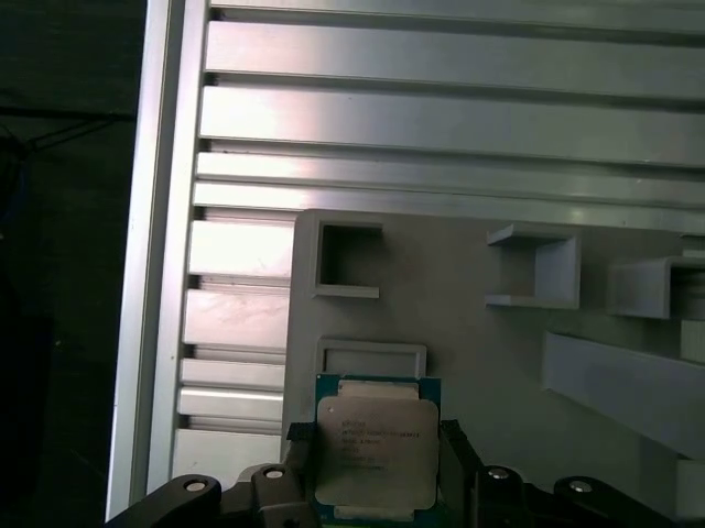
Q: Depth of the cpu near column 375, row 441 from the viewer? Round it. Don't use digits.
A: Fifteen centimetres.
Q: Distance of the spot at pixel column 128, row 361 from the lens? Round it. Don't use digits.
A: Twenty-five centimetres.
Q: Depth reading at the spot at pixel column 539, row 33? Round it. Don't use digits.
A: Twenty-six centimetres.
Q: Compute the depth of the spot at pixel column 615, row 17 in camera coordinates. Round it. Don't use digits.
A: Twenty-six centimetres.
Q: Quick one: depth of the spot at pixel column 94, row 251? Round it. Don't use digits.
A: One hundred twelve centimetres.
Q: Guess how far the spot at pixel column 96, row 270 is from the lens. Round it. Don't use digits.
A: One hundred twelve centimetres.
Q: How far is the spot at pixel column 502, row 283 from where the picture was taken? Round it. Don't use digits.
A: Twenty-four centimetres.
